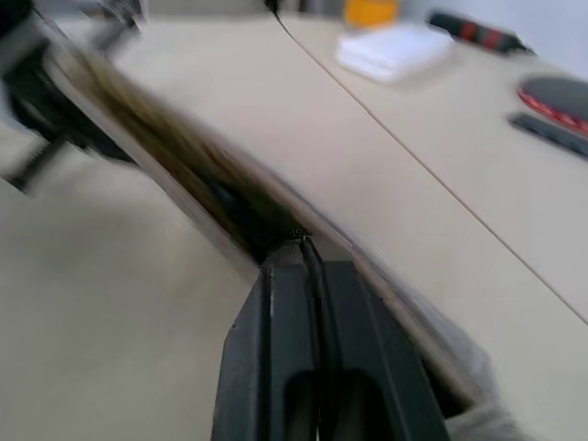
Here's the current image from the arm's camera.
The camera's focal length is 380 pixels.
More than 30 cm between the camera and the surface at (29, 123)?
No.

Depth of the surface at (252, 301) from the viewer?
Approximately 6.9 cm.

Need depth of the surface at (325, 246) from the camera.
Approximately 8.8 cm.

I'm trying to figure out how much farther back the surface at (332, 66) is than the surface at (239, 347). Any idea?
Approximately 43.4 cm.

Distance of the surface at (529, 147) from the lens?
Approximately 37.6 cm.

Checking: how far is the surface at (325, 246) from the surface at (332, 66)?
Approximately 46.0 cm.

More than 10 cm between the camera and the surface at (266, 274)?
No.

